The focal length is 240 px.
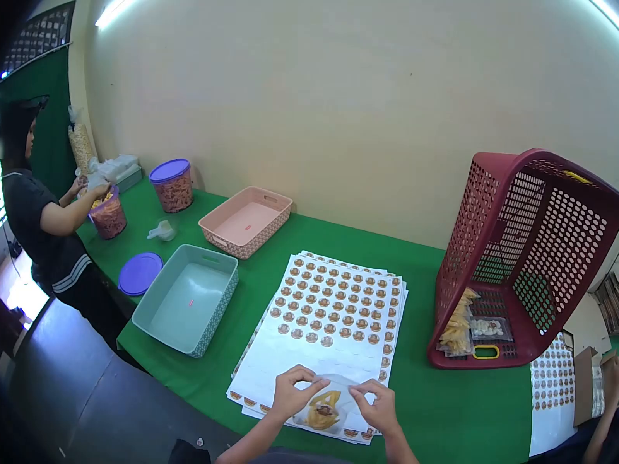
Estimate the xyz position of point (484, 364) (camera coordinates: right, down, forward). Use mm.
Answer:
(470, 376, 443)

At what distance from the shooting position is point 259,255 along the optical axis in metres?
0.781

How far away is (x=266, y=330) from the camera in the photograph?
1.905ft

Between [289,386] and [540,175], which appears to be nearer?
[289,386]

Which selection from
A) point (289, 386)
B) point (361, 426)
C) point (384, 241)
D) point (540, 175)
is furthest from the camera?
point (384, 241)

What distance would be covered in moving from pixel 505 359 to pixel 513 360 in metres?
0.035

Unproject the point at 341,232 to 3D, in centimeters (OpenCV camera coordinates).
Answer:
(11.8, 0.0, 87.0)

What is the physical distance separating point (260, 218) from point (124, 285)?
1.990 feet

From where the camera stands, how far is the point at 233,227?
0.856m

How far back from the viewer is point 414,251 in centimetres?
74.6

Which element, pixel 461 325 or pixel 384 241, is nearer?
pixel 461 325

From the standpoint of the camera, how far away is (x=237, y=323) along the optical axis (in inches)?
23.32

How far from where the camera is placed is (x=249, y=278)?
27.84 inches

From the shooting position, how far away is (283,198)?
93.7 centimetres

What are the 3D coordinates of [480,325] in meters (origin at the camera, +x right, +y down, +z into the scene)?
(0.489, 0.281, 0.518)

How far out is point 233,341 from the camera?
549 millimetres

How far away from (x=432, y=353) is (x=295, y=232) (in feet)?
1.991

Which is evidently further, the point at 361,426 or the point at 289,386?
the point at 361,426

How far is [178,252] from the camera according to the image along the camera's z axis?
0.690 metres

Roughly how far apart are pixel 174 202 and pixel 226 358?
750mm

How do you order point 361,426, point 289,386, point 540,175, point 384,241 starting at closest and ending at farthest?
point 289,386 < point 361,426 < point 540,175 < point 384,241

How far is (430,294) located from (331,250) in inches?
14.29

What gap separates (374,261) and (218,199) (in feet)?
2.503
